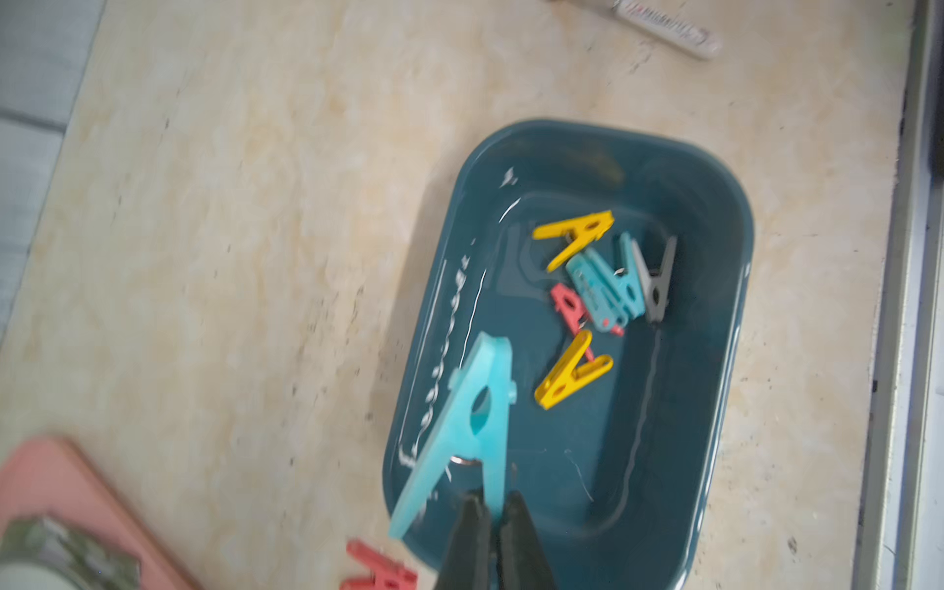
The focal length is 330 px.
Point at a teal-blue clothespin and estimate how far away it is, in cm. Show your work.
Pixel: (611, 293)
Endpoints: (583, 299), (637, 273)
Apparent span = √((637 - 583)² + (299 - 273)²) = 60 px
True span ≈ 4.0 cm
Depth = focal length × true span / apparent span = 330 × 4.0 / 60 = 22.0 cm
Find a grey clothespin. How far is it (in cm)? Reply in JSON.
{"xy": [657, 279], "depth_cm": 22.2}
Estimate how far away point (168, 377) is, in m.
0.273
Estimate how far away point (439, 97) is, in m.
0.269
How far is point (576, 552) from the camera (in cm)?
20.7
